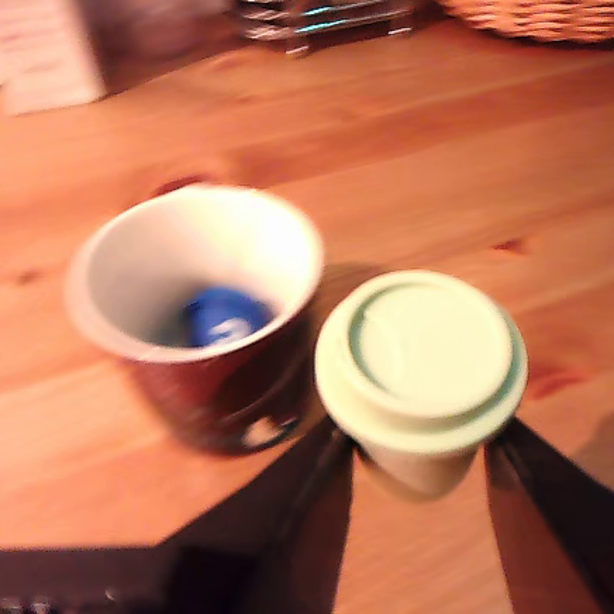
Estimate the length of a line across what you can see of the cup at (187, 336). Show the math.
Actual size ≈ 9.6 cm
Edge pixels: (178, 435), (203, 185)
Size in the image = √((203 - 178)² + (435 - 185)²) = 251 px
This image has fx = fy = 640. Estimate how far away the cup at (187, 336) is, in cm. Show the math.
Depth = focal length · actual size / size in the image = 640 · 9.6 / 251 = 24.5 cm
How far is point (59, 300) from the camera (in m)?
0.31
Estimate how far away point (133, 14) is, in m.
0.48
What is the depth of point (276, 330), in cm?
20.6
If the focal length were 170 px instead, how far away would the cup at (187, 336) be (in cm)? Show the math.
Depth = focal length · actual size / size in the image = 170 · 9.6 / 251 = 6.5 cm
